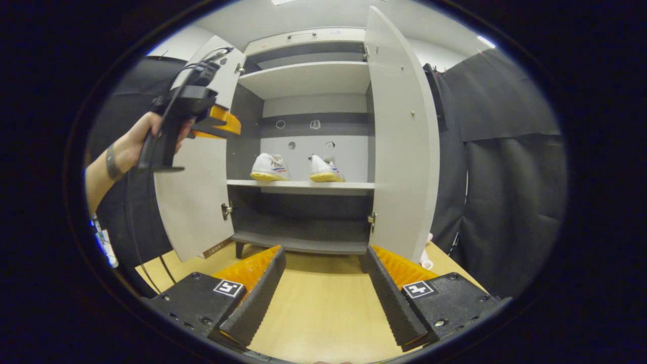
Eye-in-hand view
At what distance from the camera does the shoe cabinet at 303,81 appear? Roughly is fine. 0.51 m
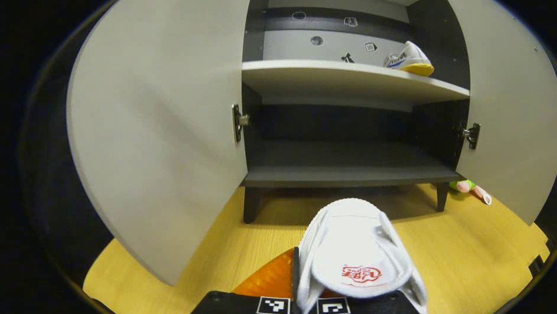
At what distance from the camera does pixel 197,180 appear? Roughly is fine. 0.16 m
